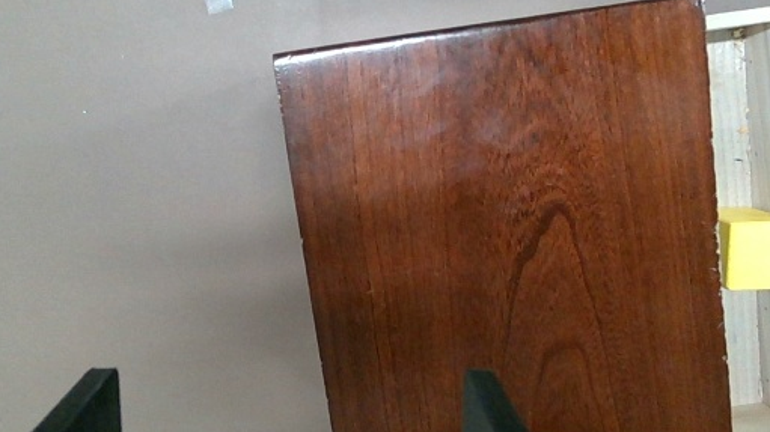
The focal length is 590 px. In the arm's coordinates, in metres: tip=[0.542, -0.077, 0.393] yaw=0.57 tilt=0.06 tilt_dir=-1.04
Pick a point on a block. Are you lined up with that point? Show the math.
Block: at (757, 240)
Spot straight below the gripper: (312, 219)
Offset right in the image ≈ 0.310 m
Offset up in the image ≈ -0.033 m
Image right, in the arm's axes = (cos(yaw), sin(yaw)) = (cos(0.57), sin(0.57)) = (0.842, 0.540)
Image up, in the arm's axes = (-sin(yaw), cos(yaw)) = (-0.540, 0.842)
Move = offset right · image right + offset up · image up = 0.310 · (0.842, 0.540) + (-0.033) · (-0.540, 0.842) = (0.279, 0.140) m
New position = tip + move = (0.542, -0.077) + (0.279, 0.140) = (0.821, 0.063) m
Distance to move = √(0.279² + 0.140²) = 0.312 m
Lined up (within 0.02 m)? 0.312 ≥ 0.02, so no
